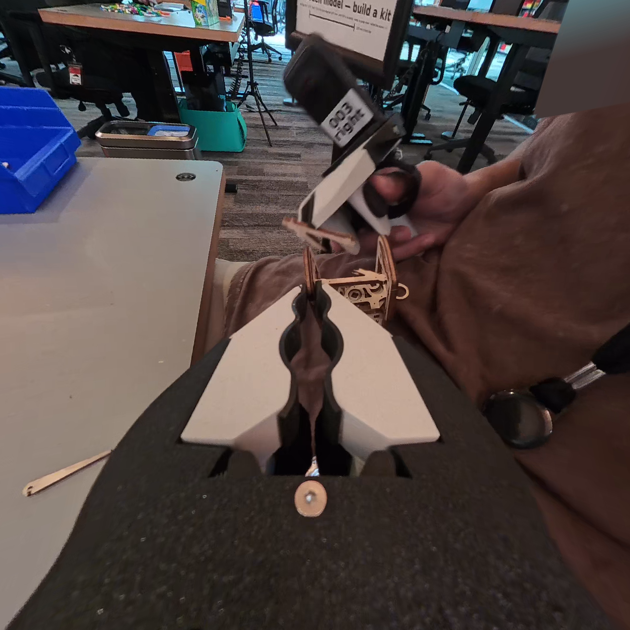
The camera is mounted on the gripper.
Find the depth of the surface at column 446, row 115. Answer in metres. about 3.278 m
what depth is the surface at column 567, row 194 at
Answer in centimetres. about 19.7 cm
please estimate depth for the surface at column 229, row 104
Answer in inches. about 81.7 in
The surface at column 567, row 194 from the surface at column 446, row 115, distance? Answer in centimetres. about 415.8 cm
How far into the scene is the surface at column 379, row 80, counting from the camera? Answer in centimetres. about 35.9 cm
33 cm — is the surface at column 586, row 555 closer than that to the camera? yes
